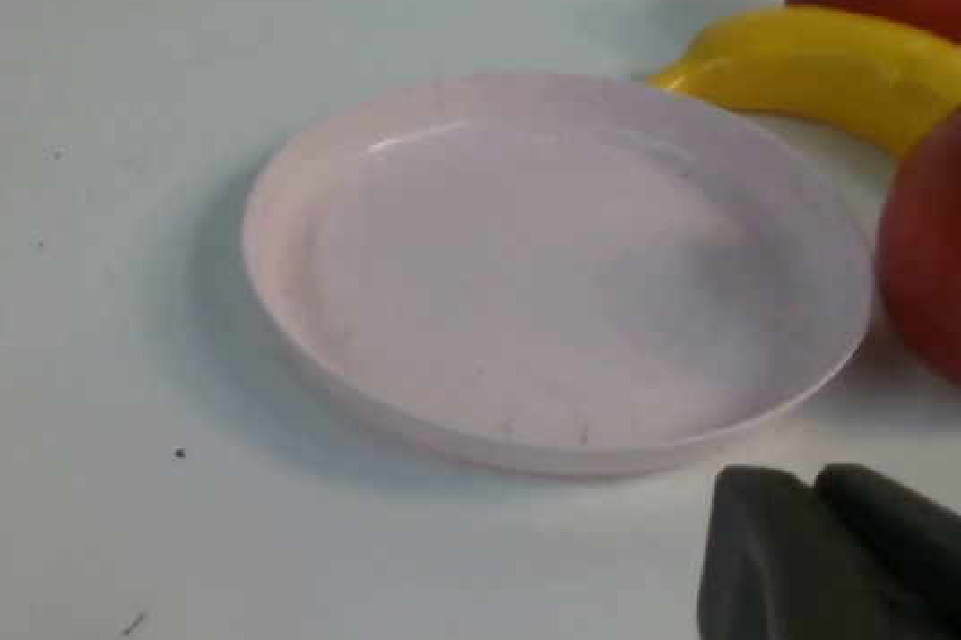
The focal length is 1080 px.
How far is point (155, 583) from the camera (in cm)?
25.2
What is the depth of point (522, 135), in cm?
38.8
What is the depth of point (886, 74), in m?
0.38
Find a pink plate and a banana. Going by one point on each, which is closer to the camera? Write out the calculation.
Pink plate: pixel (558, 269), depth ≈ 33.6 cm
Banana: pixel (827, 61), depth ≈ 38.6 cm
Comparison: 33.6 < 38.6
Answer: pink plate
